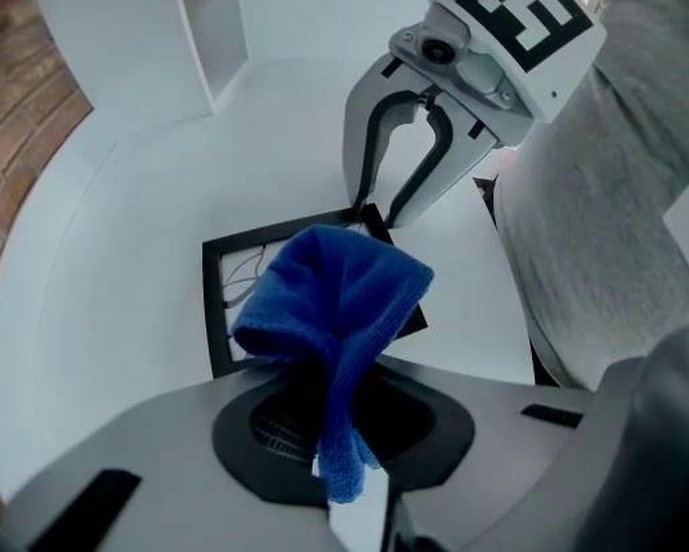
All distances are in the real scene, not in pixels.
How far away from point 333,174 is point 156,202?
195 mm

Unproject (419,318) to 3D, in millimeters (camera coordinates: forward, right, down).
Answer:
(143, 55, 32)

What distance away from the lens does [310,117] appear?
21.7 cm

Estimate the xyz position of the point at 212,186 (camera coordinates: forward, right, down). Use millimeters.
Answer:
(167, -134, -89)

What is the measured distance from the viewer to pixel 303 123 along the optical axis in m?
0.211

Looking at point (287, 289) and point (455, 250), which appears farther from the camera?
point (455, 250)

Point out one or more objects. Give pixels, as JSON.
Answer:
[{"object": "bunched blue cloth", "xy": [331, 295]}]

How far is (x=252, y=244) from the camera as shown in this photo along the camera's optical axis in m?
0.147

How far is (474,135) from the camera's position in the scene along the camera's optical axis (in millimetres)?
97

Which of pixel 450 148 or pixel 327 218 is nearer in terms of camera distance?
pixel 450 148

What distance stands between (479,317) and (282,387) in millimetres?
159

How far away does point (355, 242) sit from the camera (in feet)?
0.361

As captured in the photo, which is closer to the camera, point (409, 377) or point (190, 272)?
point (409, 377)

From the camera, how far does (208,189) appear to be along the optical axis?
0.542 feet

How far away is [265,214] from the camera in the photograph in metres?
0.161

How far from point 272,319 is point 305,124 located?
246 mm

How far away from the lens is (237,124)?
0.670 ft

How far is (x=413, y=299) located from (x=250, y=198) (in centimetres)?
16.2
